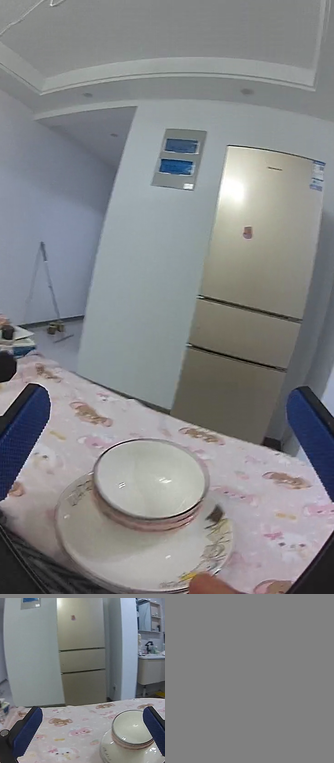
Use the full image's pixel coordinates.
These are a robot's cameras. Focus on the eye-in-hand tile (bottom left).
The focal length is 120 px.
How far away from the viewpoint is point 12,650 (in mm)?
1648

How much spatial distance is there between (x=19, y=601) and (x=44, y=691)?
1546 mm

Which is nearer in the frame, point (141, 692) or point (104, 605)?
point (104, 605)

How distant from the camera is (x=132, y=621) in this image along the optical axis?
1345 millimetres

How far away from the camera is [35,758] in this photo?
299mm

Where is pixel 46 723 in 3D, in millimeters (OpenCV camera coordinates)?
(-158, 187, 484)

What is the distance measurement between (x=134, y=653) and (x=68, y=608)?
100.5 cm

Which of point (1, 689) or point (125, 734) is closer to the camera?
point (125, 734)

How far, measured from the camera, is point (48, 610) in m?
1.55

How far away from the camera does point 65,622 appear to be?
1.19 metres

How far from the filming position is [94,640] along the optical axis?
1.30 meters

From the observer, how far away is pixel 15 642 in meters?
1.62

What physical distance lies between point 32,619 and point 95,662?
46.22 inches

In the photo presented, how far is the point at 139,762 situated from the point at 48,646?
1787 millimetres

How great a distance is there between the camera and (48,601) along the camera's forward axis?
150.7cm

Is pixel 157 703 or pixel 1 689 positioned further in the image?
pixel 1 689

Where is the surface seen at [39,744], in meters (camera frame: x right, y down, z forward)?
(-0.153, 0.226, 0.364)
